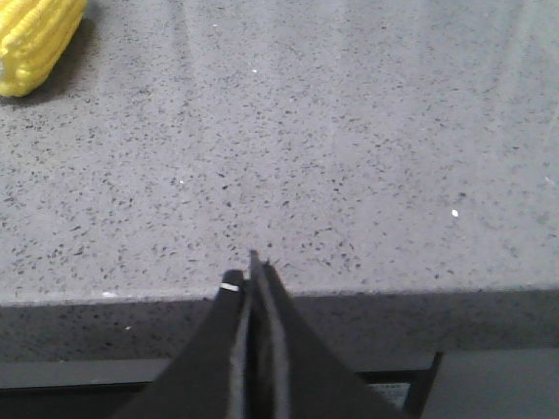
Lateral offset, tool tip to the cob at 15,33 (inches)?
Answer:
left by 4.8 inches
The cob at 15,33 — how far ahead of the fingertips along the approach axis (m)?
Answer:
around 0.164 metres
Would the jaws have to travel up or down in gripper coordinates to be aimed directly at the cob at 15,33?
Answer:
up
